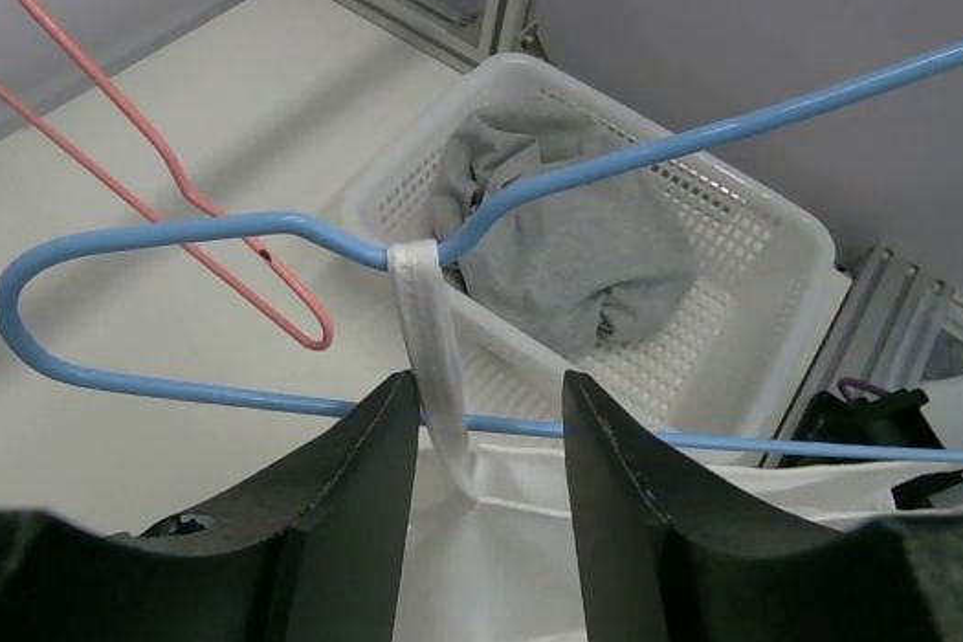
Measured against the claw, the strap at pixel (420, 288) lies left.
